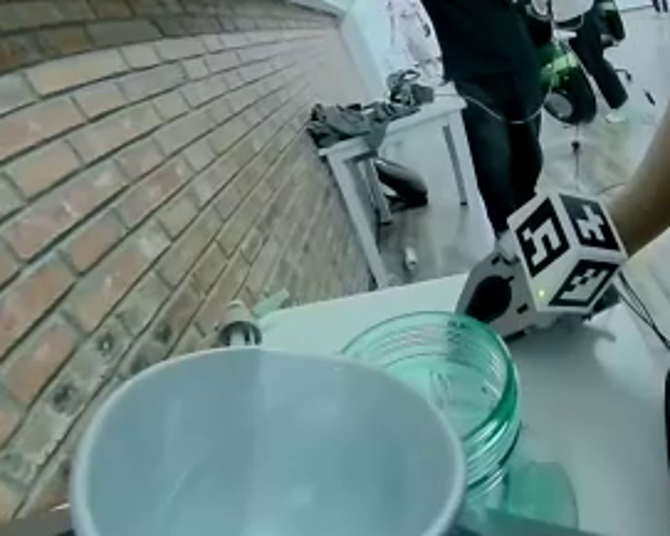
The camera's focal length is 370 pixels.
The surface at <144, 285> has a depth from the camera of 0.52 m.
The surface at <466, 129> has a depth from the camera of 1.55 m.
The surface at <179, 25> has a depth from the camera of 0.80 m.
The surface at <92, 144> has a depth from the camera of 0.49 m.
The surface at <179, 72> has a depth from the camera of 0.76 m.
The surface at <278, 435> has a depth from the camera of 0.10 m.
